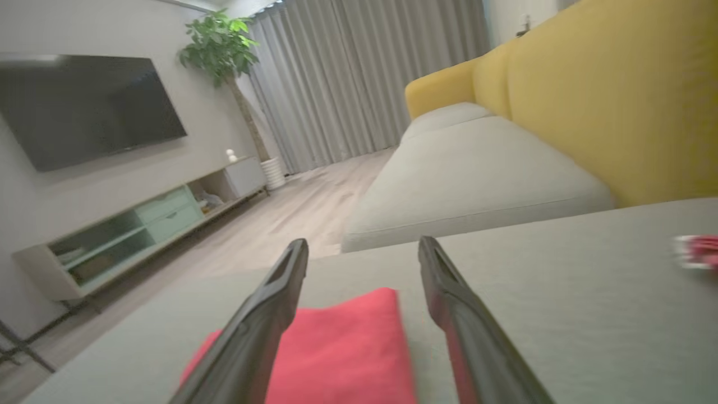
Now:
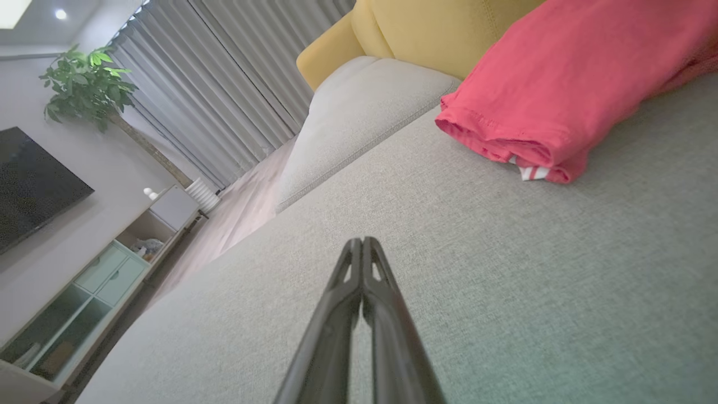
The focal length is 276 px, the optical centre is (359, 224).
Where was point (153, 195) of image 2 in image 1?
[233, 158]
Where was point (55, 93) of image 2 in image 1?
[192, 42]
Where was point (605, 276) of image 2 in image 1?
out of view
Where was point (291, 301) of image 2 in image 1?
out of view
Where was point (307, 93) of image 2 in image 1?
[403, 118]
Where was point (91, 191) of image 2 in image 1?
[184, 134]
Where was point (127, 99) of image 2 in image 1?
[246, 67]
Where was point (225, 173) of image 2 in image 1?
[299, 161]
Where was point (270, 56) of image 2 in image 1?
[383, 73]
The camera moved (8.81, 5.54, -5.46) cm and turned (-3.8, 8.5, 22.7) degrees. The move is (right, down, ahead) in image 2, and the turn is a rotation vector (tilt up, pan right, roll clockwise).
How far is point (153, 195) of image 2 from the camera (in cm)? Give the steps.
In image 1: (233, 158)
Lens distortion: small
Corrected for the turn = (233, 158) rotated by (3.8, -8.5, -22.7) degrees = (157, 200)
Shift in y = 200 - 195 = 5 px, too small to triangulate
Depth ≈ 274.2 cm
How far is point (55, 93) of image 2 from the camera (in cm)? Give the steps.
In image 1: (192, 42)
Lens distortion: too large to triangulate
Depth ≈ 237.2 cm
